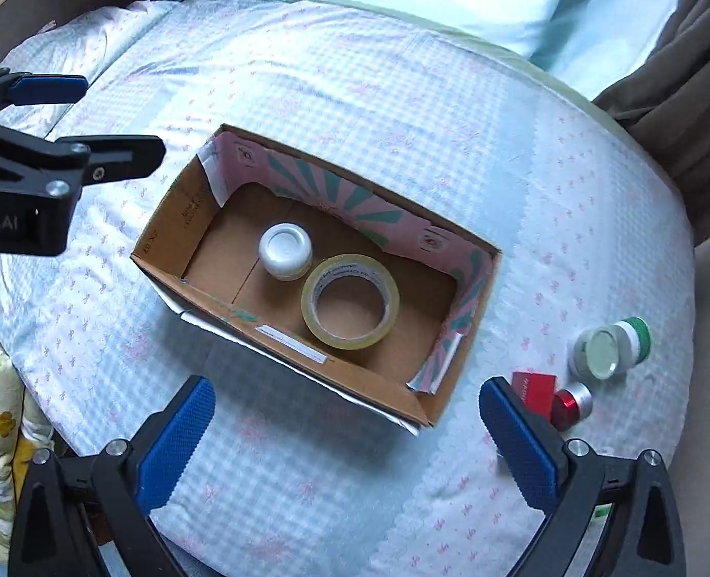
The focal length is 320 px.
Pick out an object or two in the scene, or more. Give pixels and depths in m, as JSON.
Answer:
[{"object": "white jar", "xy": [286, 250], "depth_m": 0.308}, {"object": "red box", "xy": [535, 391], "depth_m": 0.292}, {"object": "tape roll", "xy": [351, 301], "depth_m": 0.345}]

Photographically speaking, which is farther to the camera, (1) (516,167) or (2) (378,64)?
(2) (378,64)

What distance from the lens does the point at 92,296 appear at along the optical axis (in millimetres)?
330

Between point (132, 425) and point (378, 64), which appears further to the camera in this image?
point (378, 64)

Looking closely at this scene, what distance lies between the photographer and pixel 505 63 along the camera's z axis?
454 mm

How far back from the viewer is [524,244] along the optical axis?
367 millimetres

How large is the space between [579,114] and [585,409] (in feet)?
1.785

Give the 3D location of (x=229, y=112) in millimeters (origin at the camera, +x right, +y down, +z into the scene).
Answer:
(-194, -276, 407)

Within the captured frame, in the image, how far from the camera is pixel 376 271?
0.312 meters

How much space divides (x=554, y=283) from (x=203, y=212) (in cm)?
44.8

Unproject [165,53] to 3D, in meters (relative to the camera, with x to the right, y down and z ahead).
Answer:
(-0.415, -0.527, 0.454)

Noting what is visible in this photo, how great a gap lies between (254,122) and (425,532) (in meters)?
0.591

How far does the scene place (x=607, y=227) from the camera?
380 mm

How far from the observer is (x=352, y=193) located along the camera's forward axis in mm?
294

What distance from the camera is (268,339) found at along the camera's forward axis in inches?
9.68

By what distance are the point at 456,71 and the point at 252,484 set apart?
0.690 metres

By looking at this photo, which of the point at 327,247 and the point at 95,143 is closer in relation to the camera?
the point at 95,143

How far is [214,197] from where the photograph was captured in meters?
0.325
